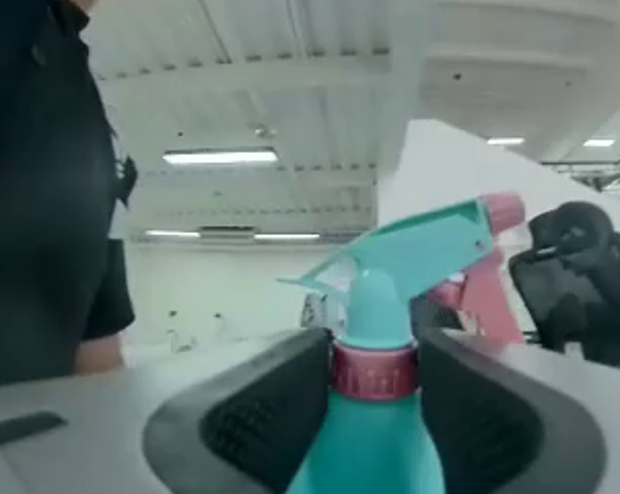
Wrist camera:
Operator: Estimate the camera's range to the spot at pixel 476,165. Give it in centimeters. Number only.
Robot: 369.8
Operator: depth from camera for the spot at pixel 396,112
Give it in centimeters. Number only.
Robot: 217.7
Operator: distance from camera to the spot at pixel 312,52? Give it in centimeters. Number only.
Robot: 192.3
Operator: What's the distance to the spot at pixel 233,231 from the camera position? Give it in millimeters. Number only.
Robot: 5889
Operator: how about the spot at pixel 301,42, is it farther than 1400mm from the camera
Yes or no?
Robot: yes
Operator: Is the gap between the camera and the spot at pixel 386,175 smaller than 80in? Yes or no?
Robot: no
